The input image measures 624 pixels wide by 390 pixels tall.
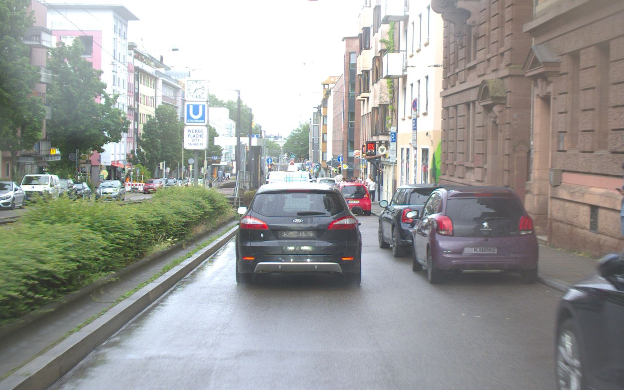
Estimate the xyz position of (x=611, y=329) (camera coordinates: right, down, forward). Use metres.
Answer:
(1.74, 0.79, 6.43)

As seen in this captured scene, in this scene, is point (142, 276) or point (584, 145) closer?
point (142, 276)

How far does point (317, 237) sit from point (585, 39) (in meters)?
9.82

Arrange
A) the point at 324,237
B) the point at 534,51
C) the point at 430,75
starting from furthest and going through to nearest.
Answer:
1. the point at 430,75
2. the point at 534,51
3. the point at 324,237

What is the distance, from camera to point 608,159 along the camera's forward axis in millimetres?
20385

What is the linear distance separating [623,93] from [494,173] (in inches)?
536

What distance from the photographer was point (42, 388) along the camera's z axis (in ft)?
25.2

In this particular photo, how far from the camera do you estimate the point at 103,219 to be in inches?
566

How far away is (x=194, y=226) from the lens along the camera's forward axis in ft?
81.4

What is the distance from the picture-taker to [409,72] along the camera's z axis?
55887mm

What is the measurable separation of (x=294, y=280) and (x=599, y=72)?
896 centimetres

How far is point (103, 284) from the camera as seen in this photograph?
13226 mm

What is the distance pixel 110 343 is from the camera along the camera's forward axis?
1031cm

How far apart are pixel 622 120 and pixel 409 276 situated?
15.8ft

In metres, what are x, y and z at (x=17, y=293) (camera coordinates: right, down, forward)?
(-2.32, 0.81, 8.83)

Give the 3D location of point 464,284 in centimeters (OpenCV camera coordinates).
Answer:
(234, 141, 1690)

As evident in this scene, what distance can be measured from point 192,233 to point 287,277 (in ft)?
28.5

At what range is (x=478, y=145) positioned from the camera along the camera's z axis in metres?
36.8

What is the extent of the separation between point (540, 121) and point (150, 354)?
67.7ft

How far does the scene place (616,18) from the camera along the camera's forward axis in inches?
788

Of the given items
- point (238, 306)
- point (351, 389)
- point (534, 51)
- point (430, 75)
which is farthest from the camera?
point (430, 75)

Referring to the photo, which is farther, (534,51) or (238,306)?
(534,51)

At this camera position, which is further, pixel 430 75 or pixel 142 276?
pixel 430 75
